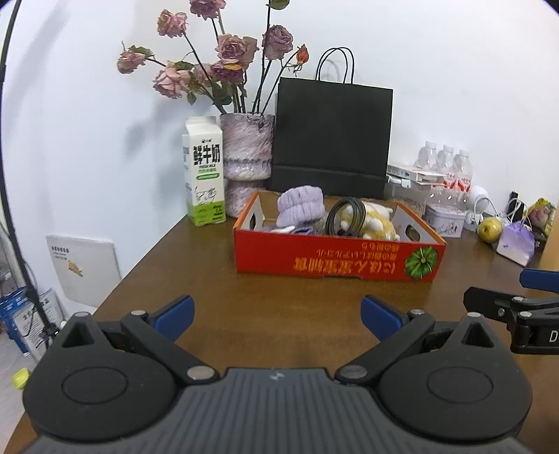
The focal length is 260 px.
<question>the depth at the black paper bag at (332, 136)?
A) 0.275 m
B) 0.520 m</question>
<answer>B) 0.520 m</answer>
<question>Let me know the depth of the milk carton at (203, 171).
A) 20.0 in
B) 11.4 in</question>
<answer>A) 20.0 in</answer>
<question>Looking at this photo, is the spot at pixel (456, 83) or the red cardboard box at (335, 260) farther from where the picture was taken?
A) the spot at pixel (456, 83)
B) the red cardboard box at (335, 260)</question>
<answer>A) the spot at pixel (456, 83)</answer>
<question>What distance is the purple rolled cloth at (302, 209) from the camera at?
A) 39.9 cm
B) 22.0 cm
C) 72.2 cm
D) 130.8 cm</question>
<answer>A) 39.9 cm</answer>
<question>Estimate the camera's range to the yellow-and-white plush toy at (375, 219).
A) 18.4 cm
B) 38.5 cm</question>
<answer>B) 38.5 cm</answer>
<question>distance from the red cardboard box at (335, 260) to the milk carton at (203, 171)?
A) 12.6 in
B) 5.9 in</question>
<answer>A) 12.6 in</answer>
